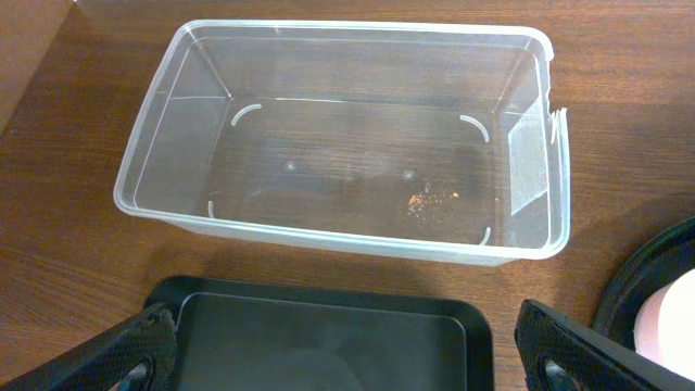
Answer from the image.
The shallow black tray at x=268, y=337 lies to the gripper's left.
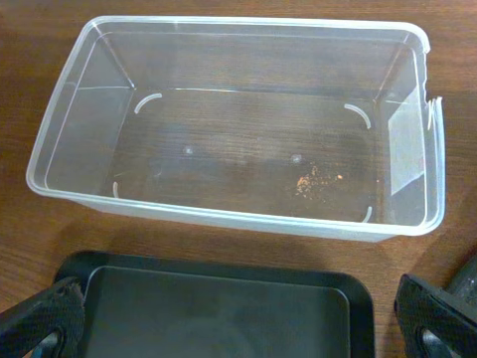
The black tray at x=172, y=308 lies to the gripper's left.
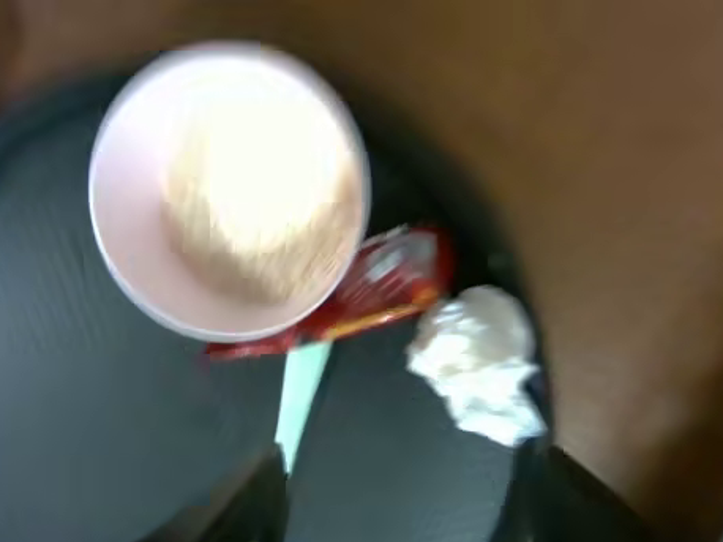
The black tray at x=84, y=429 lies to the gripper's left.
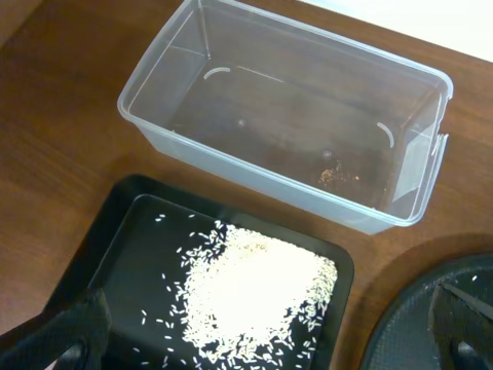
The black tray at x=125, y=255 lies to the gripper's left.
